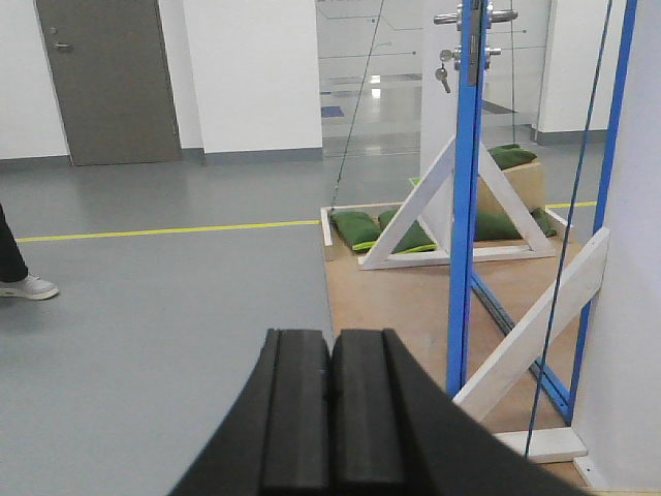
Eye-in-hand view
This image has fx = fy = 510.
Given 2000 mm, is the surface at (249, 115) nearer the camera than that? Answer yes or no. no
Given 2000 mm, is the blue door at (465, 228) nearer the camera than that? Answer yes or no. yes
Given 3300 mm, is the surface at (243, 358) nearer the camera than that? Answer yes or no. yes
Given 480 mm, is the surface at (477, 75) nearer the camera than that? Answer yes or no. no
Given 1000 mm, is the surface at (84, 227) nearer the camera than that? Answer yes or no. no
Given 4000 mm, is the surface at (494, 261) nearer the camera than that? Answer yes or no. yes
